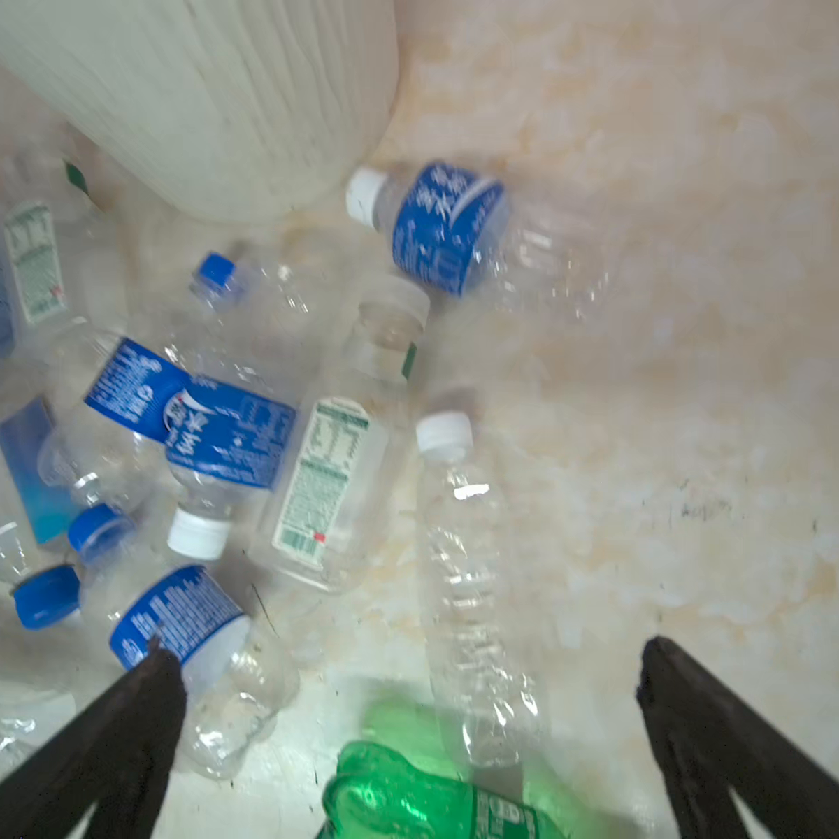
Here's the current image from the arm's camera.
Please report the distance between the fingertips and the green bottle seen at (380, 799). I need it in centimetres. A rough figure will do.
around 18 cm
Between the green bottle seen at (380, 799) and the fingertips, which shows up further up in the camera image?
the fingertips
